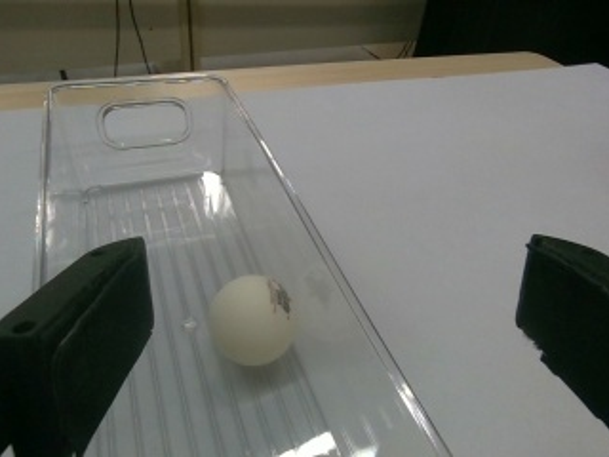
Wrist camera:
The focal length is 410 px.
**How wide does the ping-pong ball measure? Round it.**
4 cm

**Report the depth value at the ping-pong ball. Round it.**
17 cm

